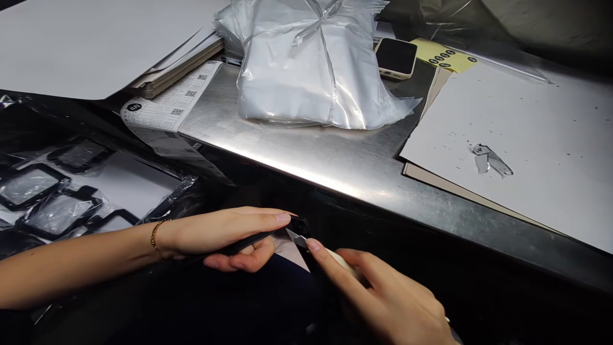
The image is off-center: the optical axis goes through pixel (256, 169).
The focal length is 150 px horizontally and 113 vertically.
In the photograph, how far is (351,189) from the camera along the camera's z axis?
7.03 inches

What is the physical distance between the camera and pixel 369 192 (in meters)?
0.179

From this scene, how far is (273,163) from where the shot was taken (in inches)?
7.41

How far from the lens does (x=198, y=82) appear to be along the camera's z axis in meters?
0.244

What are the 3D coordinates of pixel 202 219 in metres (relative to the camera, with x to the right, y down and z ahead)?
(-0.042, 0.052, 0.118)

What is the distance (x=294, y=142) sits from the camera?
20.4cm

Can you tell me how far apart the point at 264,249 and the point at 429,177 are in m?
0.230

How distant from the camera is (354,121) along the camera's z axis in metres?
0.203

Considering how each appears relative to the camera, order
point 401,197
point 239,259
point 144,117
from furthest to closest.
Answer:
point 144,117 > point 401,197 > point 239,259

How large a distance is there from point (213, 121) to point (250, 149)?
0.259ft

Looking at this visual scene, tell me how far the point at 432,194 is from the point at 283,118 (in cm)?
21.8

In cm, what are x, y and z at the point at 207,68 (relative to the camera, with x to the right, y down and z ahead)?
(-8.2, -22.6, 25.7)

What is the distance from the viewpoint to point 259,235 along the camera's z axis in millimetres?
136

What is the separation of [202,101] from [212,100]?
15mm

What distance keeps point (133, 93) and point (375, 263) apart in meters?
0.380

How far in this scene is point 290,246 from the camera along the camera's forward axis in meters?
0.402

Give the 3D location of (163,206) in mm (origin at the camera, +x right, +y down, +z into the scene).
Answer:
(-172, 91, 280)

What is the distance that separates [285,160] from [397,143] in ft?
0.533

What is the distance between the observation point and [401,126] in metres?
0.225

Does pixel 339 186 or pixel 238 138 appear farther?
pixel 238 138

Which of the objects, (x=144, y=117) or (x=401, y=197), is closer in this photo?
(x=401, y=197)

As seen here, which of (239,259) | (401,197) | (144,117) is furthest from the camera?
(144,117)

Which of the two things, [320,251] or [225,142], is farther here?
[225,142]
